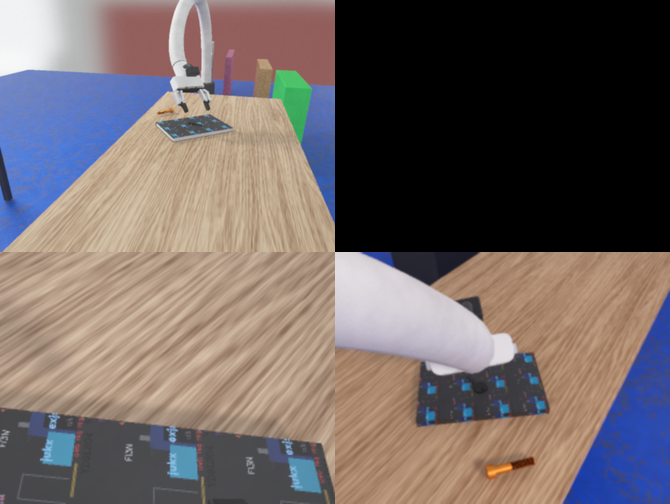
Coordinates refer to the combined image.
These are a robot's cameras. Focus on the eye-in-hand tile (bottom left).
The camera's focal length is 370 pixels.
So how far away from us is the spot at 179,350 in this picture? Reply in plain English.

The camera's distance to the spot at 179,350 comes out to 23.0 cm.

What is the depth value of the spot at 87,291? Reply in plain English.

The spot at 87,291 sits 24.6 cm from the camera.

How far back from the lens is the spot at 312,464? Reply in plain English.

By my estimate, the spot at 312,464 is 18.2 cm from the camera.

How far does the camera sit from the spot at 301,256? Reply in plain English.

Measured from the camera, the spot at 301,256 is 32.0 cm away.

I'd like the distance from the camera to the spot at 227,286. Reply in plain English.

The distance from the camera to the spot at 227,286 is 27.8 cm.

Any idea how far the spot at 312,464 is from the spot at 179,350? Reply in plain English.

The spot at 179,350 lies at a distance from the spot at 312,464 of about 9.5 cm.

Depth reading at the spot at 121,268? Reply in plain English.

Relative to the camera, the spot at 121,268 sits at a depth of 26.8 cm.

